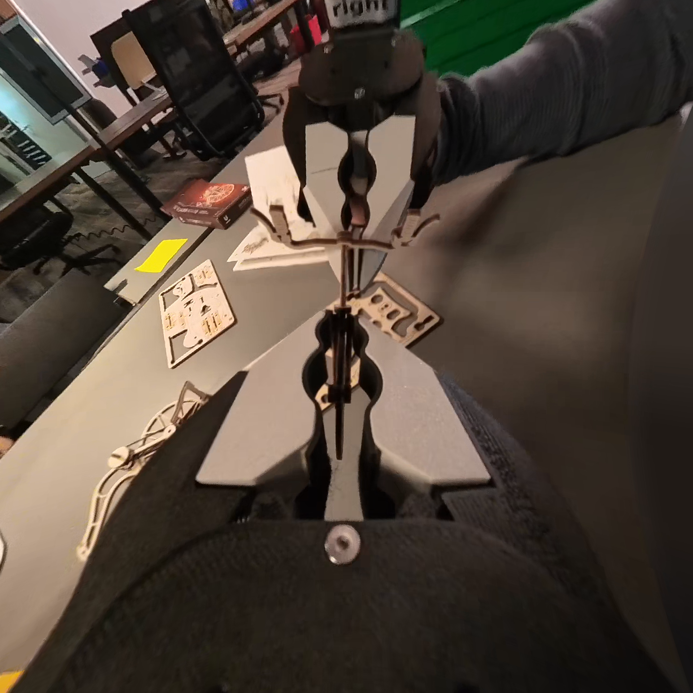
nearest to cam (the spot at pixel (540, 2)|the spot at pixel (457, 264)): spot at pixel (457, 264)
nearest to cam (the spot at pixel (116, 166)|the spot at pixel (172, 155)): spot at pixel (116, 166)
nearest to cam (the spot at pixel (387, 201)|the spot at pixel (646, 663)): spot at pixel (646, 663)
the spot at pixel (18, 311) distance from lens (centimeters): 277.5
